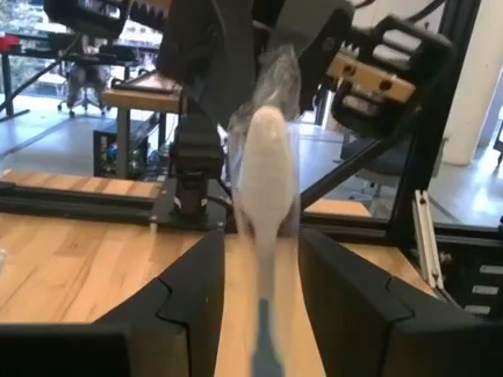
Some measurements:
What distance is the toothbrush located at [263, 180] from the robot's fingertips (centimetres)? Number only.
2.3
